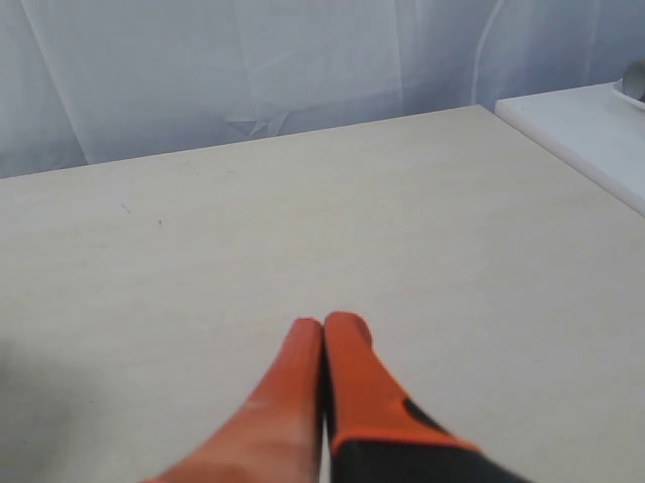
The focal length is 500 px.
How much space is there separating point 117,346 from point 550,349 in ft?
1.020

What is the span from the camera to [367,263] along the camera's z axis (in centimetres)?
43.5

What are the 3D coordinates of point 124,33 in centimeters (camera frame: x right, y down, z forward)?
(-25.2, -24.2, 64.4)

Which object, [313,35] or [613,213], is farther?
[313,35]

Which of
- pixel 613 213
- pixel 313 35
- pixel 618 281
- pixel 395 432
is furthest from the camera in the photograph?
pixel 313 35

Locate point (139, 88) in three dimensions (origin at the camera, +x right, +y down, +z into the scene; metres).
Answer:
(-0.248, -0.183, 0.684)

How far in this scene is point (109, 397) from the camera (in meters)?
0.337

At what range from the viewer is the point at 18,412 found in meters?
0.333

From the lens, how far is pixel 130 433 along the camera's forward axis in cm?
31.2

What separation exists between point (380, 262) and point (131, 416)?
22.6cm

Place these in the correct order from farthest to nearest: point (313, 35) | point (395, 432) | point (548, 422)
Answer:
point (313, 35) → point (548, 422) → point (395, 432)

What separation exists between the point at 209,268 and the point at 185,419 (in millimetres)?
157

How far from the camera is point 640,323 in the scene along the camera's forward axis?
35.1cm

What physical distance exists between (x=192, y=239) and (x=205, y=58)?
302 mm

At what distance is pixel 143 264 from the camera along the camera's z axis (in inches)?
18.22

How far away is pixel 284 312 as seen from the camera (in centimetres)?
39.2

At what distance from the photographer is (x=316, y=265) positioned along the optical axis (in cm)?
43.9

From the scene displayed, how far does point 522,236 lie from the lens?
44.8cm

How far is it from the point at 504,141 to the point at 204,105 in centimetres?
40.8

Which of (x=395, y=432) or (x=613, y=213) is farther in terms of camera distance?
(x=613, y=213)

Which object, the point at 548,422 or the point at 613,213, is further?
the point at 613,213

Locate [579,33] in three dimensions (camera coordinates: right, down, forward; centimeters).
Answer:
(38.0, -27.6, 73.6)

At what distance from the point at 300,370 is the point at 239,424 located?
18 millimetres
